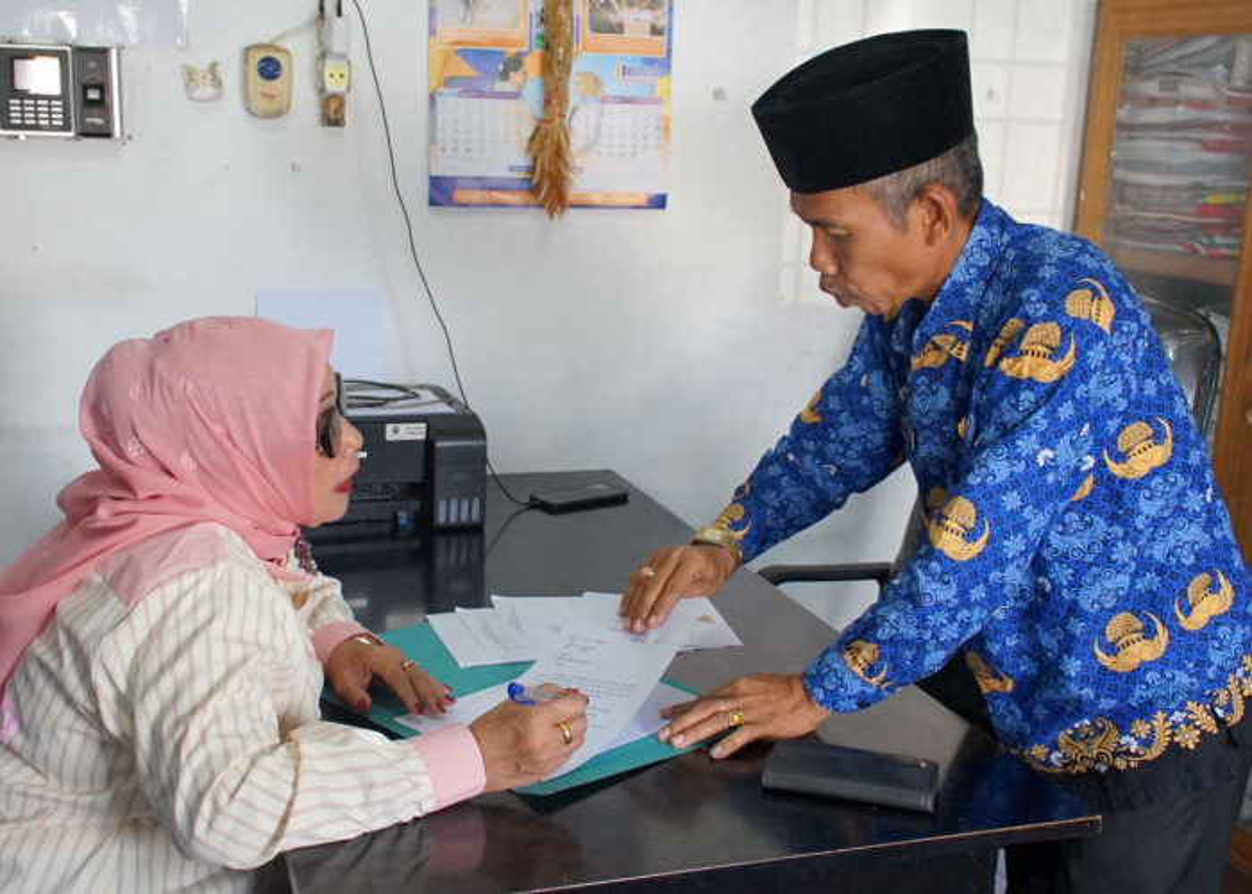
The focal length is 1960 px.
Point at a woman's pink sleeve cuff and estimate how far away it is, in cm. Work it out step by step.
Location: (451, 764)
Edge pixels: (440, 730), (464, 800)
Span in the image = √((464 − 440)² + (800 − 730)²) = 74 px
Real span ≈ 7.0 cm
Distance = focal length × real span ÷ span in the image = 1960 × 7.0 ÷ 74 = 185.4 cm
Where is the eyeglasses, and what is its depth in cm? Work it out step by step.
Location: (333, 422)
Edge pixels: (326, 456), (342, 376)
Span in the image = √((342 − 326)² + (456 − 376)²) = 82 px
Real span ≈ 8.5 cm
Distance = focal length × real span ÷ span in the image = 1960 × 8.5 ÷ 82 = 203.2 cm
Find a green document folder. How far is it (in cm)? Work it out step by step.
Location: (487, 678)
Edge pixels: (326, 689), (691, 750)
Span in the image = √((691 − 326)² + (750 − 689)²) = 370 px
Real span ≈ 40.1 cm
Distance = focal length × real span ÷ span in the image = 1960 × 40.1 ÷ 370 = 212.4 cm
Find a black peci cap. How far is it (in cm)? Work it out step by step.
Location: (868, 109)
Edge pixels: (768, 145), (968, 70)
Span in the image = √((968 − 768)² + (145 − 70)²) = 214 px
Real span ≈ 22.5 cm
Distance = focal length × real span ÷ span in the image = 1960 × 22.5 ÷ 214 = 206.1 cm
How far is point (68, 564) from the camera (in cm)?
186.5
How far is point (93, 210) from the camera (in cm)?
289.4
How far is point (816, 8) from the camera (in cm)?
322.3
